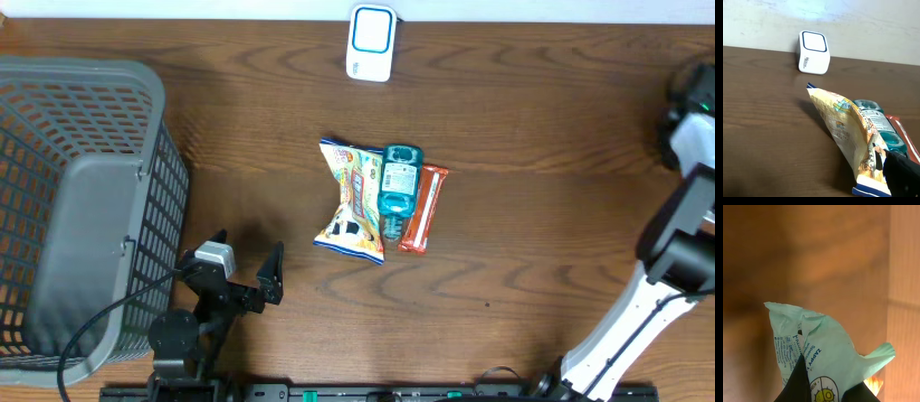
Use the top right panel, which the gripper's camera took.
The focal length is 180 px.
Input: How far does the arm still need to advance before the fingertips are even with the scanner located at (813, 52)?
Output: About 0.432 m.
Input: State the lateral offset of the scanner located at (813, 52) with respect to the gripper tips.
Output: 0.043 m right.
